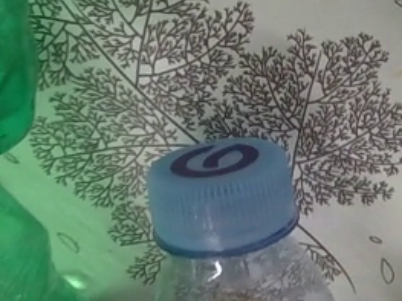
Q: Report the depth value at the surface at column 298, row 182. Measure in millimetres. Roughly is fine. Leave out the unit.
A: 157
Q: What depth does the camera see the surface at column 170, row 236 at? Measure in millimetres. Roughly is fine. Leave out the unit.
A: 125
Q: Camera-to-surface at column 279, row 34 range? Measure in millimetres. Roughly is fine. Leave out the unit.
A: 139
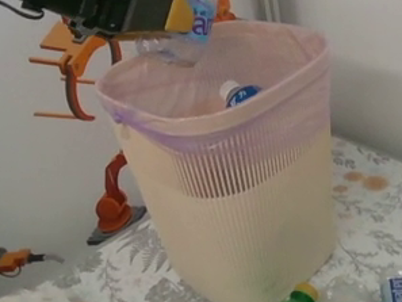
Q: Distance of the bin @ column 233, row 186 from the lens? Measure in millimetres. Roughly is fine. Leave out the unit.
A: 553
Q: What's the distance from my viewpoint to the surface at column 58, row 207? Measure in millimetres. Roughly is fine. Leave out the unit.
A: 886
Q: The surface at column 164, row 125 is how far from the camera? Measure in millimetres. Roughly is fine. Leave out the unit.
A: 528
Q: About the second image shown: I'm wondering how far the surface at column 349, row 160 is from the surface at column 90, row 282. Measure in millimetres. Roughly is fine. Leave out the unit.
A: 477
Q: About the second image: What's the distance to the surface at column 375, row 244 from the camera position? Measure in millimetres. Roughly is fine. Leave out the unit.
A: 740
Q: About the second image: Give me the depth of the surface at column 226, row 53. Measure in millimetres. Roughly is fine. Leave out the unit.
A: 748
